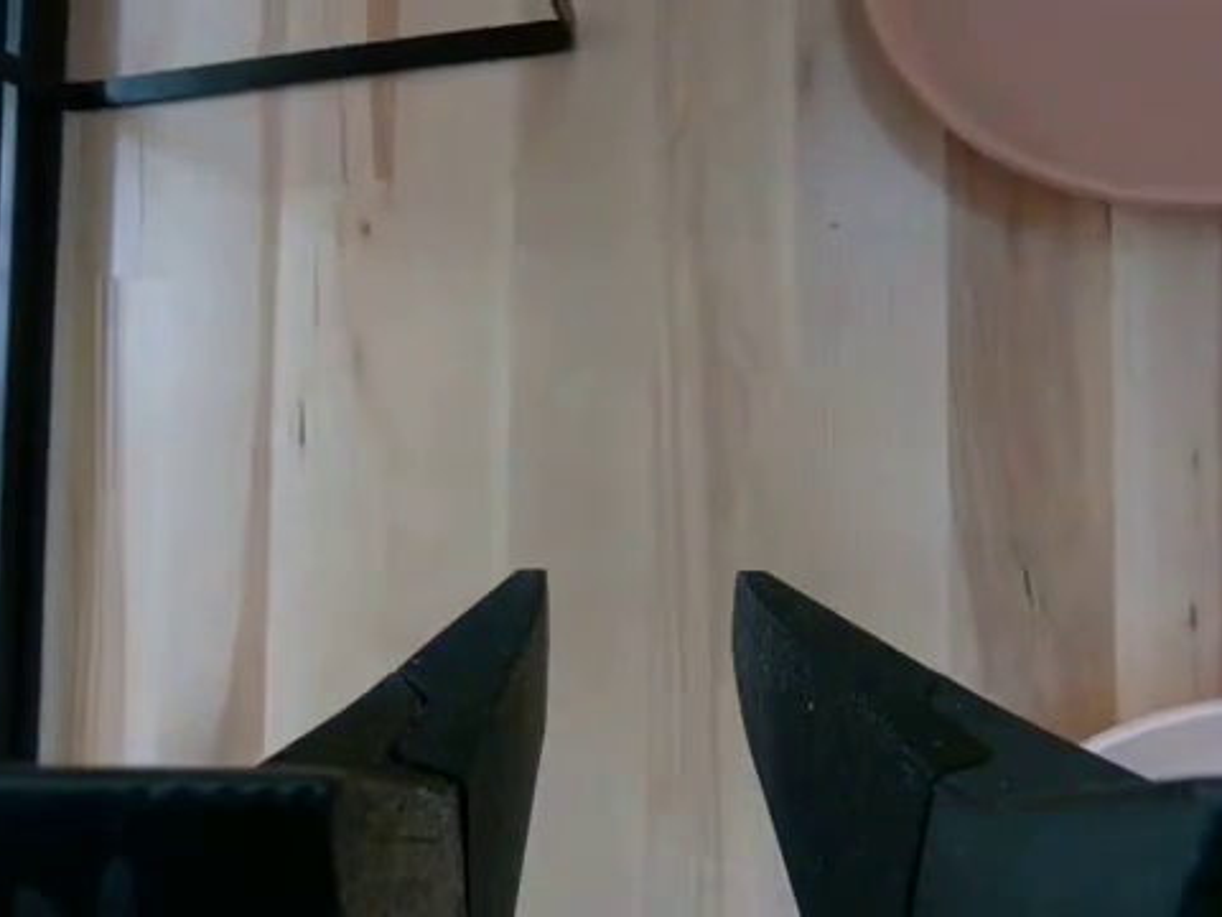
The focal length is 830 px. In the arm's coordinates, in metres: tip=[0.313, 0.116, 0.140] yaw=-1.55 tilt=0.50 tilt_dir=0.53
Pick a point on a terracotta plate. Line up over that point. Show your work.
Terracotta plate: at (1149, 100)
Going straight down, the gripper lands at: (739, 567)
Offset right in the picture ~ 0.119 m
Offset up in the picture ~ 0.133 m
Picture right, in the arm's axes = (cos(yaw), sin(yaw)) = (cos(-1.55), sin(-1.55)) = (0.021, -1.000)
Picture up, in the arm's axes = (-sin(yaw), cos(yaw)) = (1.000, 0.021)
Move = offset right * picture right + offset up * picture up = 0.119 * (0.021, -1.000) + 0.133 * (1.000, 0.021) = (0.135, -0.116) m
Goal = tip + move = (0.313, 0.116) + (0.135, -0.116) = (0.448, 0.000) m
Distance to move = sqrt(0.135**2 + (-0.116)**2) = 0.178 m
Already lined up (within 0.02 m)? 0.178 >= 0.02, so no
